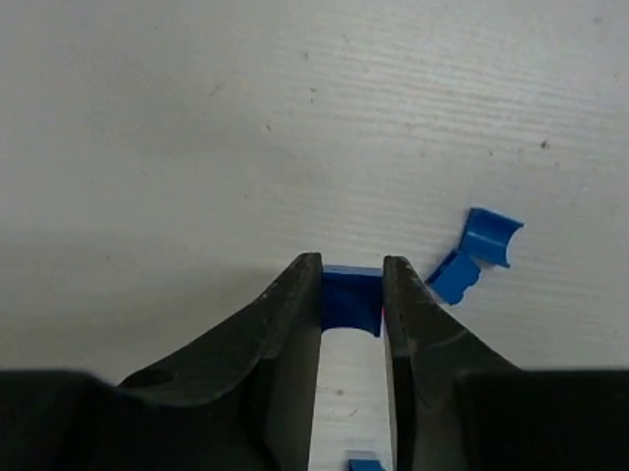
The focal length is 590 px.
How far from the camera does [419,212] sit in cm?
19.1

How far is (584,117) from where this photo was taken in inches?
7.71

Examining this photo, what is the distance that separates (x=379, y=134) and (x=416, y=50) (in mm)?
30

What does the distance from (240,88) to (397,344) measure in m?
0.114

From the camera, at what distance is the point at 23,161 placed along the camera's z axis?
0.174 m

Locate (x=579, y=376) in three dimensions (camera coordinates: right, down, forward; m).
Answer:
(0.015, 0.008, 0.033)

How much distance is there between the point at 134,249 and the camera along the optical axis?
180 millimetres

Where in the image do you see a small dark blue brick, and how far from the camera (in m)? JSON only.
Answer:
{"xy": [350, 296], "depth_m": 0.145}

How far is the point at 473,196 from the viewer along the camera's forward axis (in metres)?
0.193

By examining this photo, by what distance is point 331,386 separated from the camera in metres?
0.192

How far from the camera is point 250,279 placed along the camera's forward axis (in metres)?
0.185

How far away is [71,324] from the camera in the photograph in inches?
7.08

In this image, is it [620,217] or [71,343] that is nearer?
[71,343]

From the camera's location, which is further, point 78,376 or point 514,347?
point 514,347

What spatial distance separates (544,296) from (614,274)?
0.029 m

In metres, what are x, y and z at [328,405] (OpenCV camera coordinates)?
(0.005, 0.054, 0.193)

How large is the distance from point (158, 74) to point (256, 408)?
0.434 ft

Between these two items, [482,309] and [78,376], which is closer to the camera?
[78,376]
